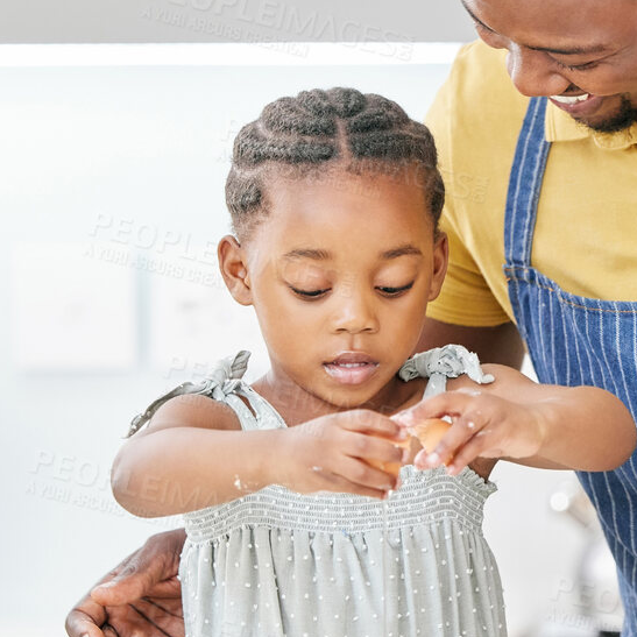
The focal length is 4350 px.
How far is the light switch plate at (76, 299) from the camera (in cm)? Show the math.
Edges: (76, 243), (76, 371)
Real span ≈ 16.2 cm
Apparent span = 371 - 243 = 128 px
Depth = focal length * real span / apparent span = 4350 * 16.2 / 128 = 550.5 cm
